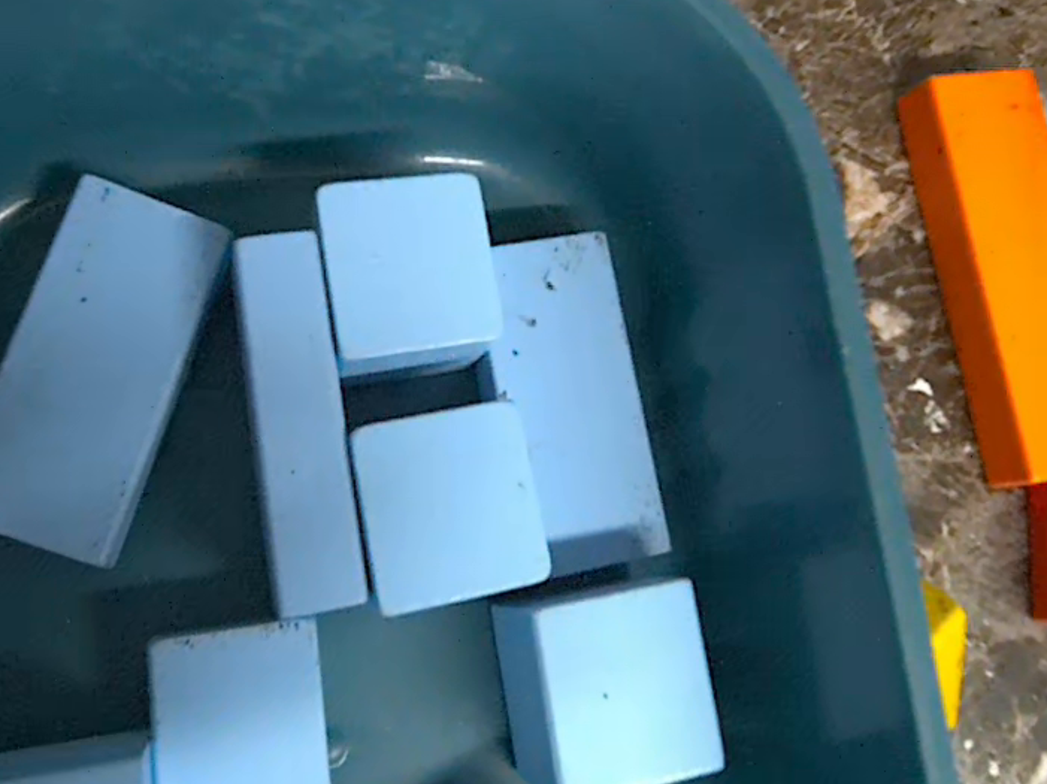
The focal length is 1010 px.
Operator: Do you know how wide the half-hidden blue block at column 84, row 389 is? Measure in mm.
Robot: 29
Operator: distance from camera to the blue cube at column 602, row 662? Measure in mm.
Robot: 169
